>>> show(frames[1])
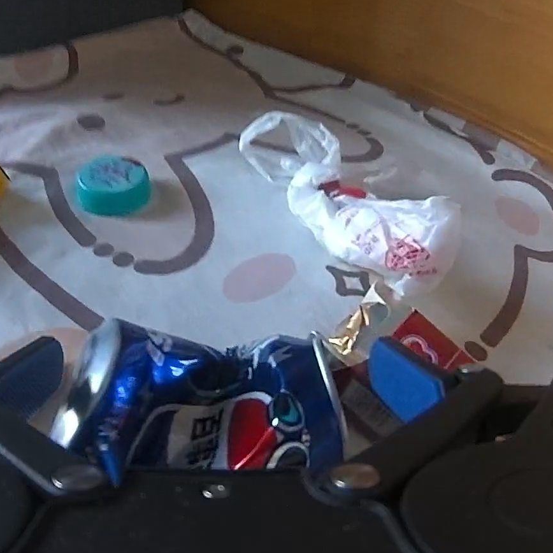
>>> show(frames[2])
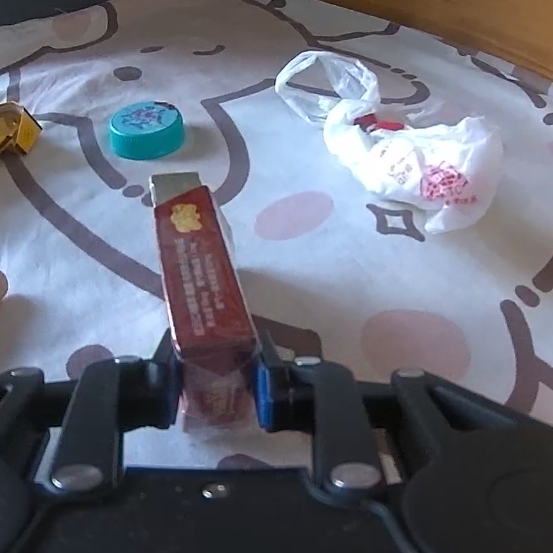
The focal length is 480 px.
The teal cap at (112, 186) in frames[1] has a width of 50 millimetres.
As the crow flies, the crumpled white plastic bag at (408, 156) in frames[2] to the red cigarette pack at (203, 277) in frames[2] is 117 millimetres.
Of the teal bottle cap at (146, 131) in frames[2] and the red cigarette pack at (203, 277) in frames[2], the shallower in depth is the red cigarette pack.
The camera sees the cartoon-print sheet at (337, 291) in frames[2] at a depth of 207 millimetres.
